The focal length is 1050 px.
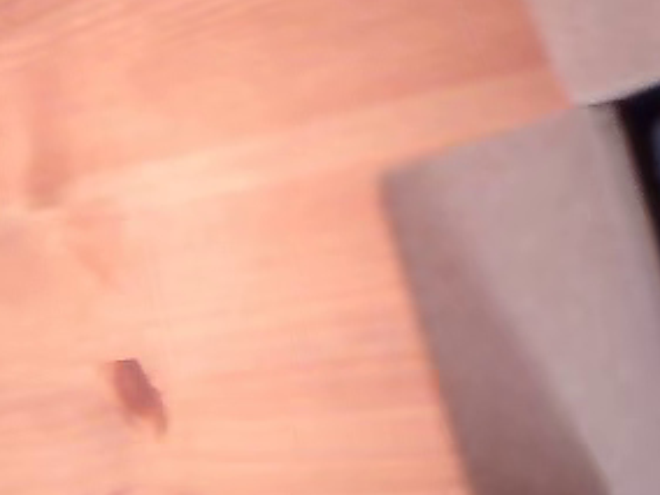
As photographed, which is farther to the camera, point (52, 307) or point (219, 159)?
point (52, 307)

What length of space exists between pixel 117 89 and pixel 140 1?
2.4 cm

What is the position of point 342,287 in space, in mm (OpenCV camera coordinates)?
(3, 10, 271)

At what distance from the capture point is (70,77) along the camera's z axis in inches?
11.67

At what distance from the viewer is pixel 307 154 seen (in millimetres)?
269

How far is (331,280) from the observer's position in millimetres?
272

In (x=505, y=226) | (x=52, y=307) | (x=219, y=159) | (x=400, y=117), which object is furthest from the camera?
(x=52, y=307)

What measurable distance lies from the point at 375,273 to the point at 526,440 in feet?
0.45

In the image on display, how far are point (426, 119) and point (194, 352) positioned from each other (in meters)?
0.09

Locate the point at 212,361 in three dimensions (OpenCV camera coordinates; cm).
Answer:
(-3.3, 3.2, 29.2)

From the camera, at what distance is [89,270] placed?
1.002ft

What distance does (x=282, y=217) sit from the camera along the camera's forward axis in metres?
0.28

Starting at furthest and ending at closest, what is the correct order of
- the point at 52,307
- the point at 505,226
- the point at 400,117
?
the point at 52,307
the point at 400,117
the point at 505,226

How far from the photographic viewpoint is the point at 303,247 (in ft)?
0.90

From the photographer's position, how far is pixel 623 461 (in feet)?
0.49

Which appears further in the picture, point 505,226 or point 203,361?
point 203,361

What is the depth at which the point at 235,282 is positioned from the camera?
284 mm

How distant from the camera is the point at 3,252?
318mm

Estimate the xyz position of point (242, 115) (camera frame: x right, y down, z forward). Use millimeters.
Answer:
(-23, -34, 275)

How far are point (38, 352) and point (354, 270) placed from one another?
11.1 centimetres

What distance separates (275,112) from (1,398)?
0.14 meters

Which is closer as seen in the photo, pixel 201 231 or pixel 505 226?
pixel 505 226

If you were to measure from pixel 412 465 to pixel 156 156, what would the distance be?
10.8cm
